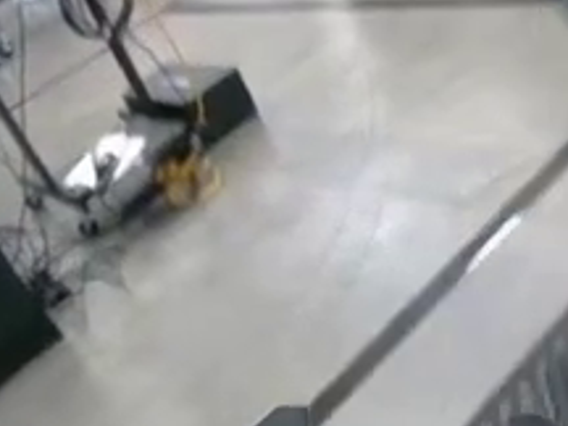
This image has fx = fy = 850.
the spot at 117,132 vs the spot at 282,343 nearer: The spot at 282,343.
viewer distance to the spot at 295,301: 8 ft.
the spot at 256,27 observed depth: 14 ft.
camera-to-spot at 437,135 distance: 9 ft.
